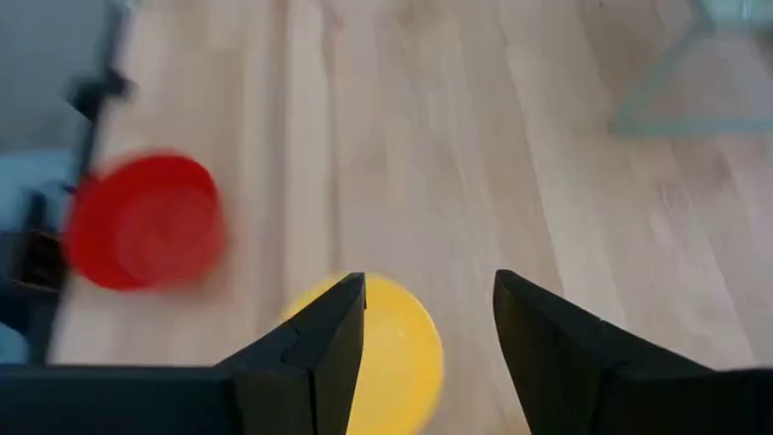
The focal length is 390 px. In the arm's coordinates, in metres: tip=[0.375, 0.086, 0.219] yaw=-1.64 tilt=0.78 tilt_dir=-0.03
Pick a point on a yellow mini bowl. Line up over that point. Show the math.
Yellow mini bowl: pixel (377, 348)
Spot straight below the gripper: (413, 352)
Offset right in the image ≈ -0.027 m
Offset up in the image ≈ 0.004 m
Image right, in the arm's axes = (cos(yaw), sin(yaw)) = (cos(-1.64), sin(-1.64)) = (-0.069, -0.998)
Image up, in the arm's axes = (-sin(yaw), cos(yaw)) = (0.998, -0.069)
Move = offset right × image right + offset up × image up = -0.027 × (-0.069, -0.998) + 0.004 × (0.998, -0.069) = (0.006, 0.027) m
Target = tip + move = (0.375, 0.086) + (0.006, 0.027) = (0.381, 0.113) m
Distance to move = √(0.006² + 0.027²) = 0.028 m
Lined up to begin with (within 0.02 m)? 0.028 ≥ 0.02, so no
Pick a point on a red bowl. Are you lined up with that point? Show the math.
Red bowl: pixel (144, 222)
Spot straight below the gripper: (413, 352)
Offset right in the image ≈ -0.237 m
Offset up in the image ≈ 0.110 m
Image right, in the arm's axes = (cos(yaw), sin(yaw)) = (cos(-1.64), sin(-1.64)) = (-0.069, -0.998)
Image up, in the arm's axes = (-sin(yaw), cos(yaw)) = (0.998, -0.069)
Move = offset right × image right + offset up × image up = -0.237 × (-0.069, -0.998) + 0.110 × (0.998, -0.069) = (0.126, 0.229) m
Target = tip + move = (0.375, 0.086) + (0.126, 0.229) = (0.501, 0.315) m
Distance to move = √(0.126² + 0.229²) = 0.261 m
Lined up (within 0.02 m)? 0.261 ≥ 0.02, so no
